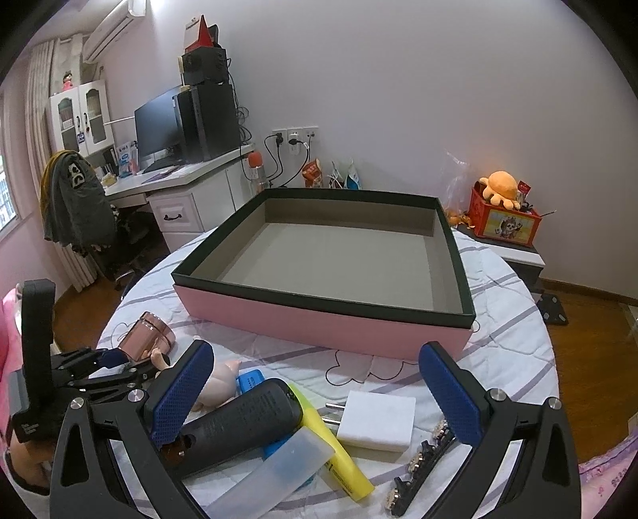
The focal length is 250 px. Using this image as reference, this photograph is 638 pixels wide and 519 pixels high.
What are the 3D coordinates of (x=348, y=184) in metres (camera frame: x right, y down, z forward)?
(0.149, -0.389, 1.024)

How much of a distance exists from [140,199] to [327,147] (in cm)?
95.1

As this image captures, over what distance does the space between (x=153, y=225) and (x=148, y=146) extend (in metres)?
0.538

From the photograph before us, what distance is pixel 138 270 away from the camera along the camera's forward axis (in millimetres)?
1336

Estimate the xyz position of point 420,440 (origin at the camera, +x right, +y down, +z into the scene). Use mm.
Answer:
(76, 121, 136)

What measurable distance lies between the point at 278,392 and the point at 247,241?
25.1 cm

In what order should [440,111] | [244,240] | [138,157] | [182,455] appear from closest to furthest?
1. [182,455]
2. [244,240]
3. [440,111]
4. [138,157]

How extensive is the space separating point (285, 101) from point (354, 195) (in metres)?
1.004

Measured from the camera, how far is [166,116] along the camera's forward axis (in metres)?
1.022

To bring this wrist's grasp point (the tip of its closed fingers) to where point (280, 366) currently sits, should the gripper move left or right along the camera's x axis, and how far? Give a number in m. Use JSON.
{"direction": "left", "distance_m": 0.031}

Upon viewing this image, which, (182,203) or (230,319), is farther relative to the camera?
(182,203)

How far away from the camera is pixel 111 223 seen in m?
0.921

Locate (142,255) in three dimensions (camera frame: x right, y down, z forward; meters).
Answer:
(-1.217, -0.126, 1.424)

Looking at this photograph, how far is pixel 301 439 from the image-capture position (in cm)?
11.6

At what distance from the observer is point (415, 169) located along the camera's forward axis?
102.4cm

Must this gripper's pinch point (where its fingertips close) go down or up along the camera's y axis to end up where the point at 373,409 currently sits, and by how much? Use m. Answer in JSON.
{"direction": "down", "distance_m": 0.056}

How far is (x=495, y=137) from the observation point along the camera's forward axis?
2.554 feet

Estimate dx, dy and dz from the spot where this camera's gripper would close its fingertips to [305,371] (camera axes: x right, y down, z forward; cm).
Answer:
(-0.9, 4.6, 6.8)

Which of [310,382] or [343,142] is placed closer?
[310,382]

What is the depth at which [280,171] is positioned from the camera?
1.242 m

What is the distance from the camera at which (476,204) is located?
92.0 cm

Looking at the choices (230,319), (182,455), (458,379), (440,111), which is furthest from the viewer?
(440,111)

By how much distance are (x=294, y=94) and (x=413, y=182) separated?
72.7 cm

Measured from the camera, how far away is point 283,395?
15.4cm

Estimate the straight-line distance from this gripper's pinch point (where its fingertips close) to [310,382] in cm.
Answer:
7.9

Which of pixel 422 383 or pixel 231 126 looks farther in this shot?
pixel 231 126

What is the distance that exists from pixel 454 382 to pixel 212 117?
1216 mm
